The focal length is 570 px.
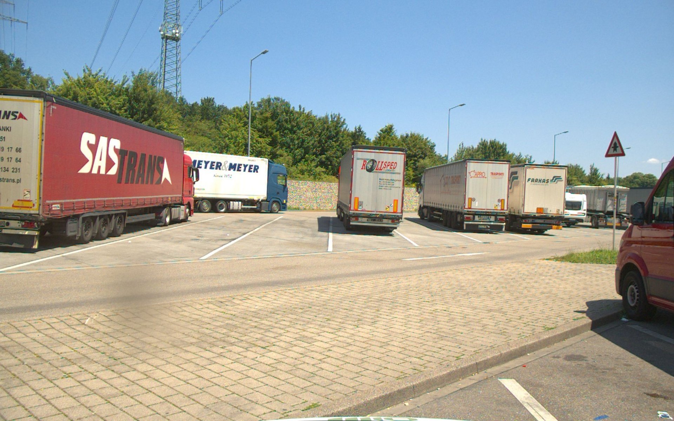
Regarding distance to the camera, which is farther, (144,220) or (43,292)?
(144,220)

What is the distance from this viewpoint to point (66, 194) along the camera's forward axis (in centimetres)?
1601

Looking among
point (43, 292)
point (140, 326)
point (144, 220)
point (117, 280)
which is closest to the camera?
point (140, 326)

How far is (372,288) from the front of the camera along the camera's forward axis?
31.6ft

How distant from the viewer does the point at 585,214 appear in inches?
1768

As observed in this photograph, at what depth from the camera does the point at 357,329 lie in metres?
6.53

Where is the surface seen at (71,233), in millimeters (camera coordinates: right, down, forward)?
(-7850, 736, 16439)

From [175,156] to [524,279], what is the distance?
19.5m

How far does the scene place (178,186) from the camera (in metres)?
27.4

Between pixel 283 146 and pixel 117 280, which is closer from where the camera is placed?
pixel 117 280

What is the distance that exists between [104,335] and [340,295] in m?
3.79

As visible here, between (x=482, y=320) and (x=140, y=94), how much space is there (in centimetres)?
4265

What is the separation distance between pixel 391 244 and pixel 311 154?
3721cm

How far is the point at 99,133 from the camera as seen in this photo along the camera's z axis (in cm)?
1792

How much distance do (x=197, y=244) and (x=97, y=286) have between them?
356 inches

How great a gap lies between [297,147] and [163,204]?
34259 millimetres

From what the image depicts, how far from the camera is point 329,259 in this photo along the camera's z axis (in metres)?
15.9

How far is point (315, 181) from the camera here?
180ft

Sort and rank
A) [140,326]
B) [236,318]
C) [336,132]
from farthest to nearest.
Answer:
[336,132] > [236,318] > [140,326]

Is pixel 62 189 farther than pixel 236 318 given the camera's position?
Yes

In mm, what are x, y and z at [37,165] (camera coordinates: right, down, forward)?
(-7776, -1024, 14427)

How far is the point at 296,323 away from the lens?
665 centimetres

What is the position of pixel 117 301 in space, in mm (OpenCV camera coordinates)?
(-3353, 1345, 8423)
